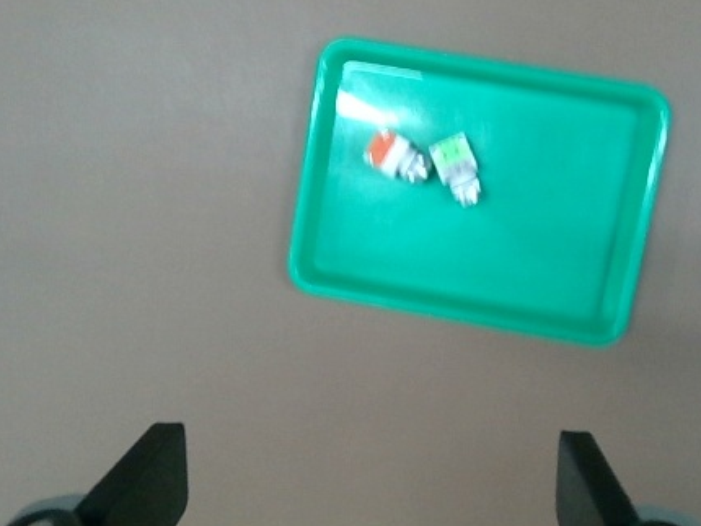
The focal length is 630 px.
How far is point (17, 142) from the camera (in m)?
0.654
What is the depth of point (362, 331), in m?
0.654
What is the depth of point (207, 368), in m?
0.669
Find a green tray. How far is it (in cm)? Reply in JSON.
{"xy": [540, 261], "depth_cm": 63.5}
